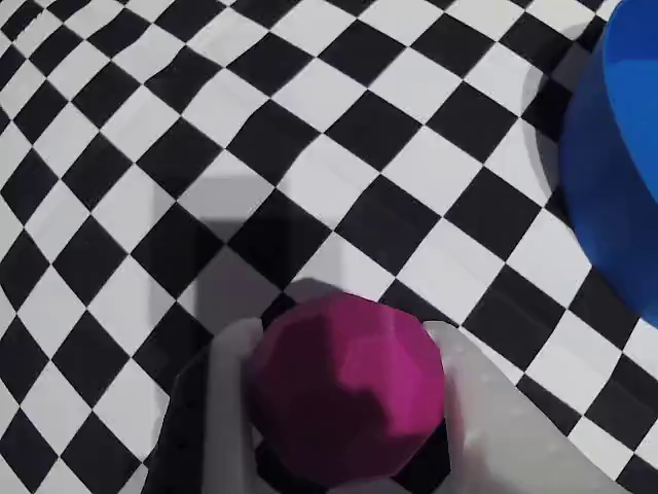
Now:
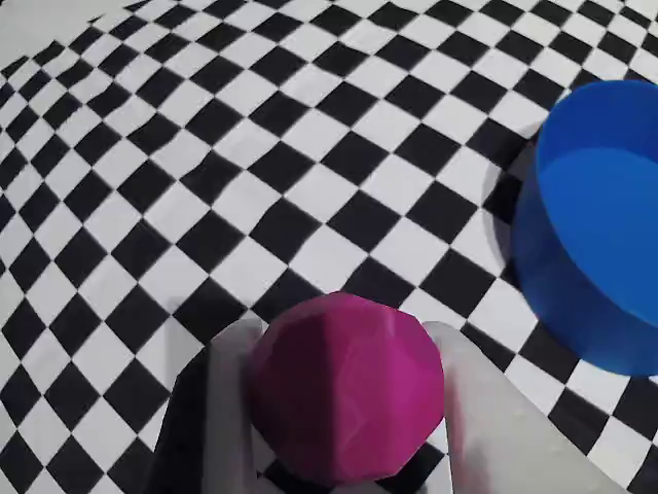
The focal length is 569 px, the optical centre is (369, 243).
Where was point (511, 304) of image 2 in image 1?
[560, 243]
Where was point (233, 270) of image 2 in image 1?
[206, 193]
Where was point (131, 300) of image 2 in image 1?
[82, 235]
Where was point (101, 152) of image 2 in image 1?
[57, 60]
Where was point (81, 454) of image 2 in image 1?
[33, 433]
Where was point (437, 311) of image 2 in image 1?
[469, 249]
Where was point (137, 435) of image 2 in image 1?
[92, 409]
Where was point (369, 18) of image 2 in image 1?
out of view
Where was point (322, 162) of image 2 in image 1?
[320, 56]
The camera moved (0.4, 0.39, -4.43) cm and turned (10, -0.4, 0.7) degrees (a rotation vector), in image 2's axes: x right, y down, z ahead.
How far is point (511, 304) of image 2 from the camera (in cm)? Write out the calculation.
In image 1: (560, 243)
Lens distortion: too large to triangulate
Depth by eye ≈ 18.5 cm
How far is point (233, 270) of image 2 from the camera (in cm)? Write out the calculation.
In image 1: (206, 193)
Lens distortion: too large to triangulate
Depth by eye ≈ 19.5 cm
